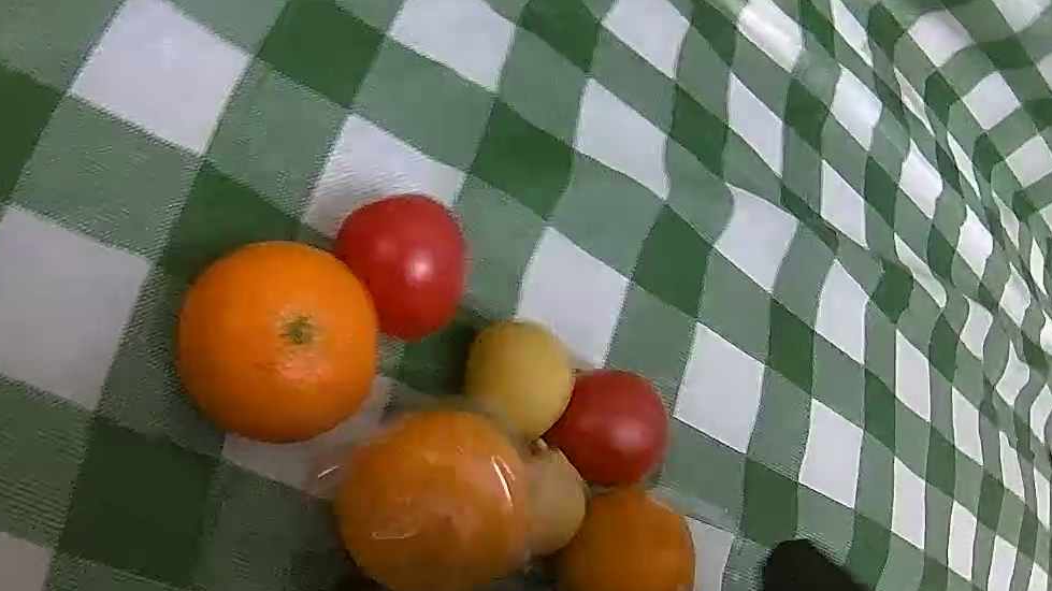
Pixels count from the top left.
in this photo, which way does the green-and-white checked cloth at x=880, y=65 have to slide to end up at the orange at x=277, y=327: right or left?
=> left
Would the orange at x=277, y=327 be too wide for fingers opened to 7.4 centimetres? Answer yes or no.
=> no
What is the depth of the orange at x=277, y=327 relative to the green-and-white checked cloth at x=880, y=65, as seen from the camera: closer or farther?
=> closer
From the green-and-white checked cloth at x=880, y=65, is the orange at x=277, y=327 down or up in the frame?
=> down
